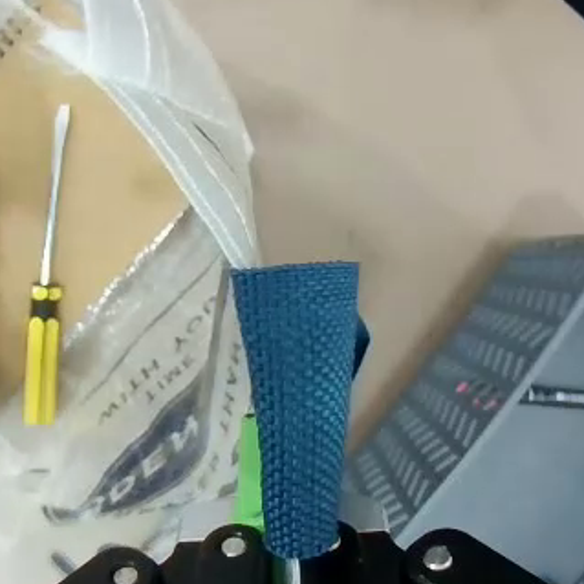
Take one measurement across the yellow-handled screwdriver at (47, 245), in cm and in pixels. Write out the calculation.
Real size ≈ 17.6 cm
Edges: (39, 424), (54, 113)
Size in the image = sqrt((54 - 39)^2 + (424 - 113)^2) = 311 px
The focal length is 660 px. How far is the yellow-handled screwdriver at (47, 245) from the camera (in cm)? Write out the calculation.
Distance = focal length * real size / size in the image = 660 * 17.6 / 311 = 37.4 cm
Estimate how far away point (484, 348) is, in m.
0.314
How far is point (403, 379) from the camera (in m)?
0.382
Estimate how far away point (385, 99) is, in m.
0.362
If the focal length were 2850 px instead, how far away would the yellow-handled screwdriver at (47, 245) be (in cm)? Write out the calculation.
Distance = focal length * real size / size in the image = 2850 * 17.6 / 311 = 161.3 cm
